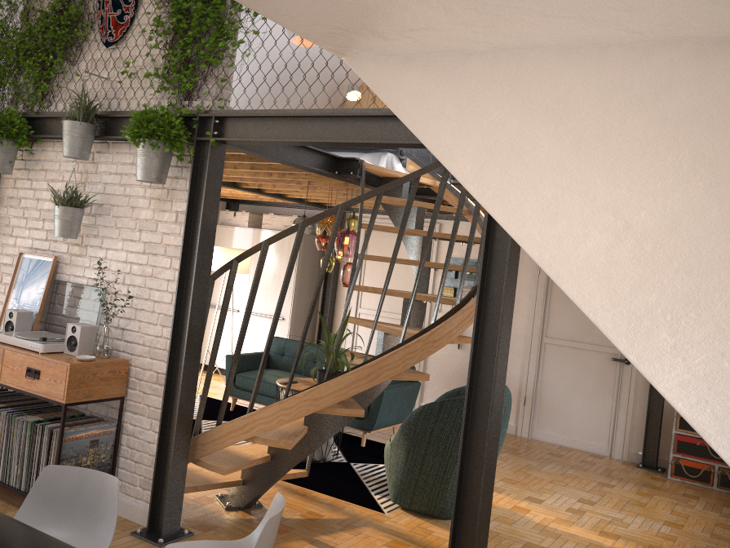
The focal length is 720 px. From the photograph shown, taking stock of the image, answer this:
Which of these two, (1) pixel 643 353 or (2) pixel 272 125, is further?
(2) pixel 272 125

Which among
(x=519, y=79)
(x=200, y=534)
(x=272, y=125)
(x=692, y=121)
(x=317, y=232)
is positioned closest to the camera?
(x=692, y=121)

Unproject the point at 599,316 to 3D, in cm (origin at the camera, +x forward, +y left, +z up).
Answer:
(128, -42, -8)

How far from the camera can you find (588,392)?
7758mm

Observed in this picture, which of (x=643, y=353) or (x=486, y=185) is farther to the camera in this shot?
(x=486, y=185)

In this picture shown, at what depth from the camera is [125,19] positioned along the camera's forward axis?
15.6 ft

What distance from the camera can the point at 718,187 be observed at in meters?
1.19

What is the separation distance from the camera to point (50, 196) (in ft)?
16.9

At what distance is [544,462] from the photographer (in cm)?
706

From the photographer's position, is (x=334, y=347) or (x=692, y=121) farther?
(x=334, y=347)

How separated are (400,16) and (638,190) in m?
0.52

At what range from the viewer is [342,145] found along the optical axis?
12.6 feet

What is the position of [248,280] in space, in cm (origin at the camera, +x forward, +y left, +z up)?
(957, 154, -9)

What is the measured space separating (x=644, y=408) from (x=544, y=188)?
6.80 meters

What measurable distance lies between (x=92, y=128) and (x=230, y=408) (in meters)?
3.97

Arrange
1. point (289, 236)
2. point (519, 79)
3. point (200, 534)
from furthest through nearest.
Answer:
1. point (289, 236)
2. point (200, 534)
3. point (519, 79)

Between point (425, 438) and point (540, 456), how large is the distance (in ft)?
8.96

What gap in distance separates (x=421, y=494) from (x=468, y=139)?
13.5 ft

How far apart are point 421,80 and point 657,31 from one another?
480mm

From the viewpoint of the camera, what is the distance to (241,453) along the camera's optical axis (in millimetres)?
4703

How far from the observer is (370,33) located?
139cm

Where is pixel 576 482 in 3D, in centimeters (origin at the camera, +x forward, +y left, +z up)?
(650, -189, -186)

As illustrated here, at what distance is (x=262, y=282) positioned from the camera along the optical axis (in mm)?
9444
